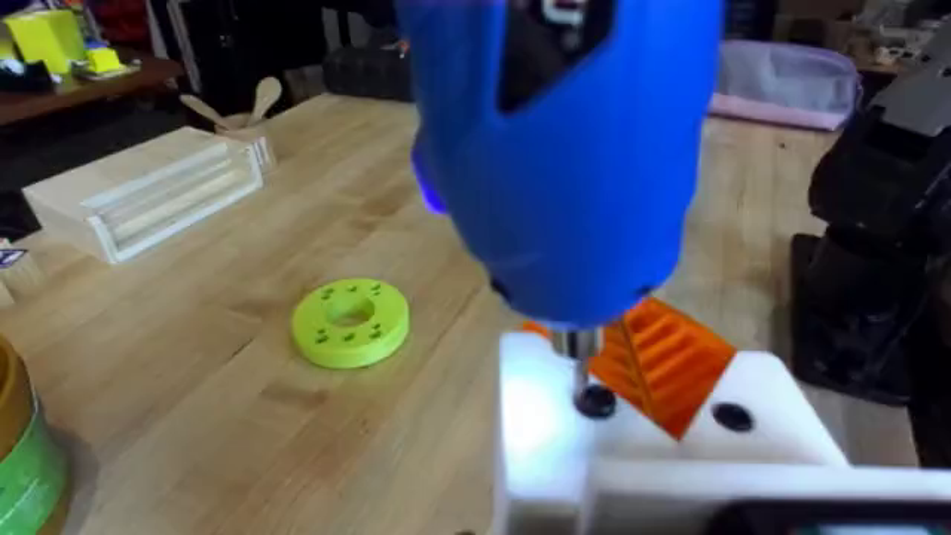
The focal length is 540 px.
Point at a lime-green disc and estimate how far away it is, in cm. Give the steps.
Location: (351, 314)
Opposite edges: (291, 323), (409, 323)
Span in the image = 409 - 291 = 118 px
True span ≈ 8.8 cm
Depth = focal length * true span / span in the image = 540 * 8.8 / 118 = 40.3 cm
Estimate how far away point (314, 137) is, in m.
0.739
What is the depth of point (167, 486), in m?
0.319
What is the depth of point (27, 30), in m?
1.237
